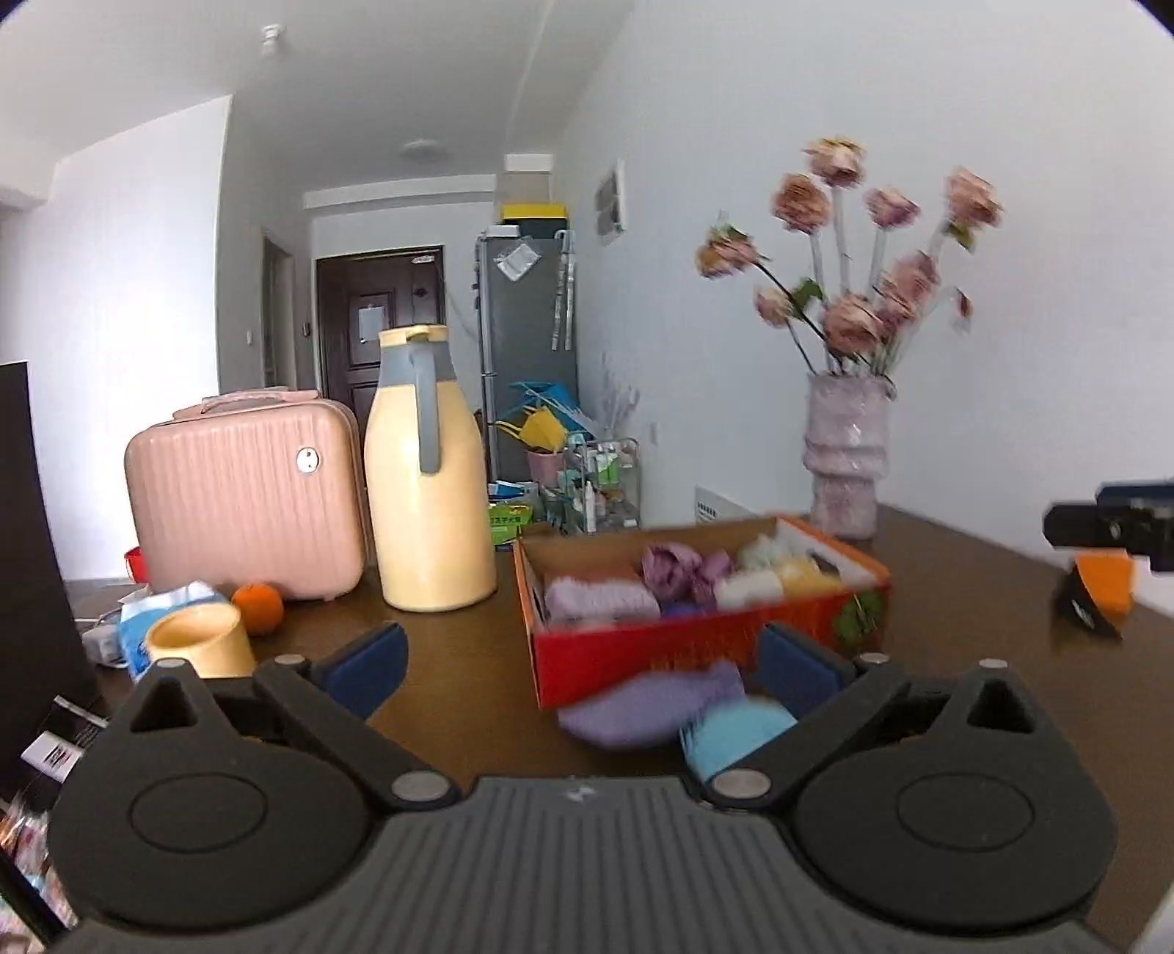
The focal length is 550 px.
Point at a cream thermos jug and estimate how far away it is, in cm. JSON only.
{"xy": [425, 459], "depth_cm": 53.6}
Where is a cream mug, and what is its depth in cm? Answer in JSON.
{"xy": [205, 647], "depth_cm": 34.7}
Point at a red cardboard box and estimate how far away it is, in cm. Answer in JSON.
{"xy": [577, 664], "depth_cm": 39.7}
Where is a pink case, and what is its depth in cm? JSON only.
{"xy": [246, 488], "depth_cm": 54.0}
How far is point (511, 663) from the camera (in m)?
0.479
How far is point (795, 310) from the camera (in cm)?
64.7
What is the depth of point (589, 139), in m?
2.488
